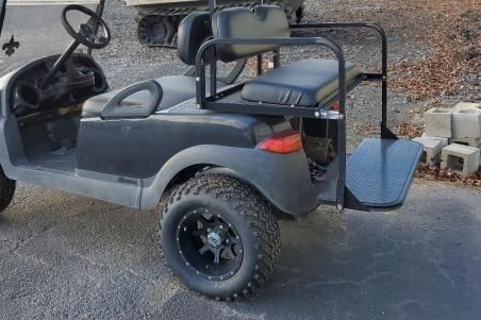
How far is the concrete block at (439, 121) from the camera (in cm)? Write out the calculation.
Endpoints: (438, 107), (438, 137)
Actual size ≈ 23.5 cm
Apparent size = 137 - 107 = 30 px
Focal length ≈ 560 px
Distance = focal length × actual size / apparent size = 560 × 23.5 / 30 = 438.7 cm
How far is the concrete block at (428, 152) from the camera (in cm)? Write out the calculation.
Endpoints: (413, 139), (447, 139)
Actual size ≈ 26.2 cm
Apparent size = 447 - 413 = 34 px
Distance = focal length × actual size / apparent size = 560 × 26.2 / 34 = 431.5 cm
